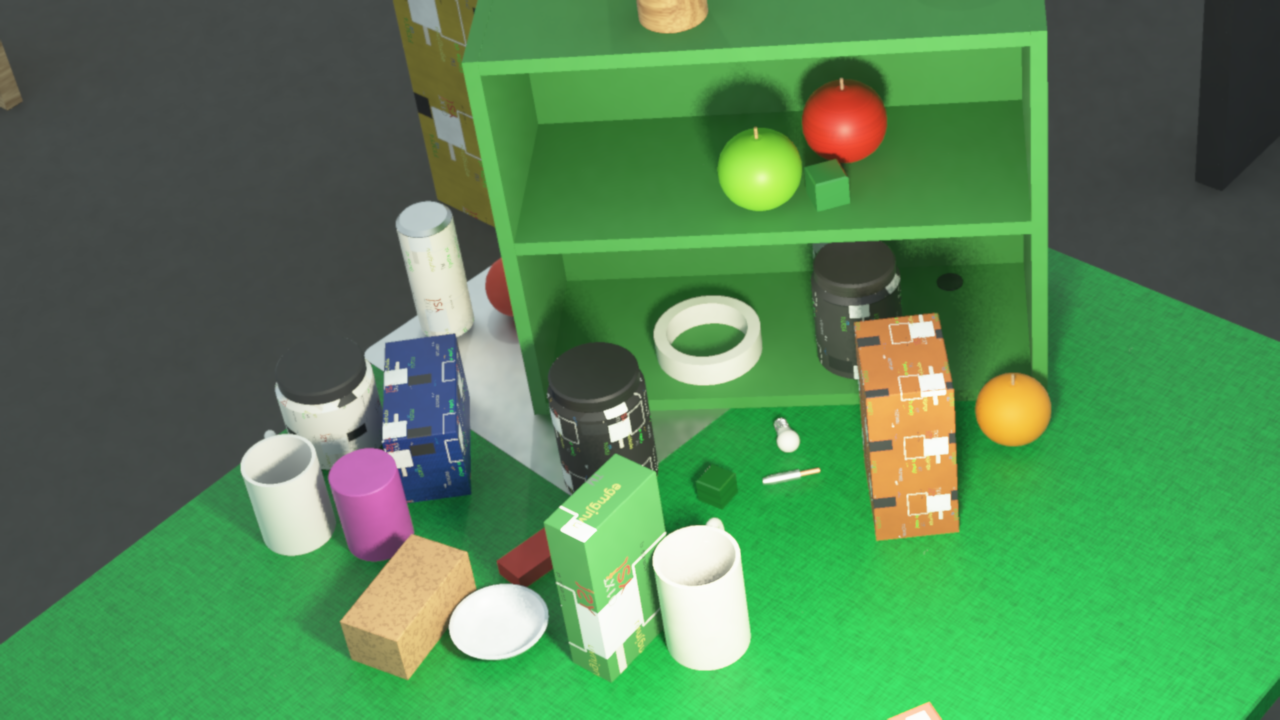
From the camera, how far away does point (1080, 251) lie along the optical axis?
3.58m

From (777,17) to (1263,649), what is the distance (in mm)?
630

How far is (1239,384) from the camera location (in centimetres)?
196.7

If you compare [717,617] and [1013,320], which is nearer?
[717,617]

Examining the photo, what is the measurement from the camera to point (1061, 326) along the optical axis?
6.739 feet

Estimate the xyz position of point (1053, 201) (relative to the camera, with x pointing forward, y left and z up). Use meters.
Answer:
(3.682, -0.685, 0.263)

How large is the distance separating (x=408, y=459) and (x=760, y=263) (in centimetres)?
41.3

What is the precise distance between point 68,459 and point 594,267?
5.260 ft

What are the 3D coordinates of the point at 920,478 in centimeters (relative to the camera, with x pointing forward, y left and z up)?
(183.0, -23.1, -9.8)

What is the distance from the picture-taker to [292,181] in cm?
399.0

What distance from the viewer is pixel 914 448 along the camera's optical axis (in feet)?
5.93

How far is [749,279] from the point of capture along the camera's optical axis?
2.14 metres

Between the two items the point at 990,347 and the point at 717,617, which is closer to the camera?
the point at 717,617

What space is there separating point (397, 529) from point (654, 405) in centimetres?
27.0

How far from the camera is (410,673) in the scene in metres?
1.82

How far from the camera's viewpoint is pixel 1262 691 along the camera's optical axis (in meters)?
1.71

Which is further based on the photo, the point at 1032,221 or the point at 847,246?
the point at 847,246
